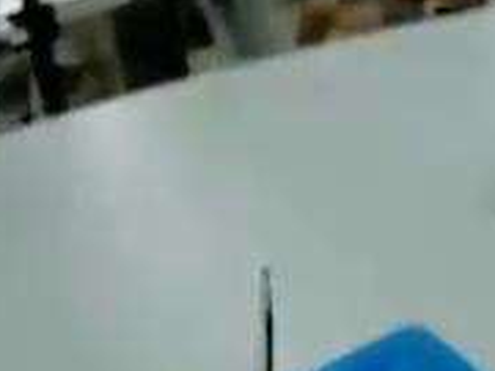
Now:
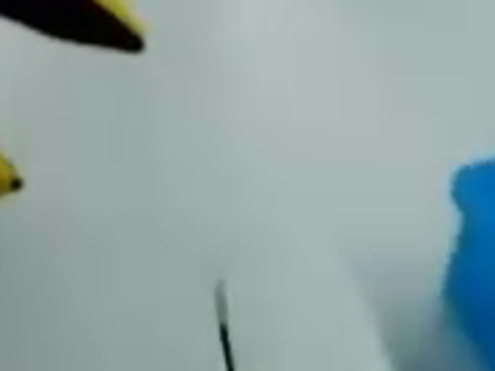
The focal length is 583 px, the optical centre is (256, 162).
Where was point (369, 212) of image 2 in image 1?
out of view
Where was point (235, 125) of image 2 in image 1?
out of view
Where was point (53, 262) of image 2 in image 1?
out of view
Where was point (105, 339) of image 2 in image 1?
out of view
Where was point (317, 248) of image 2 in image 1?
out of view
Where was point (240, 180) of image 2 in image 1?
out of view
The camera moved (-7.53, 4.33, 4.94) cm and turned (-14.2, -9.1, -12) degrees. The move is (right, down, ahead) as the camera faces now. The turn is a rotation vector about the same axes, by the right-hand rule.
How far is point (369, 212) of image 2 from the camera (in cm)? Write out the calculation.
In image 1: out of view, so can't triangulate
Depth by eye ~ 24.4 cm
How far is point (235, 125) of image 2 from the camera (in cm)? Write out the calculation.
In image 1: out of view, so can't triangulate
Depth by eye ~ 29.5 cm
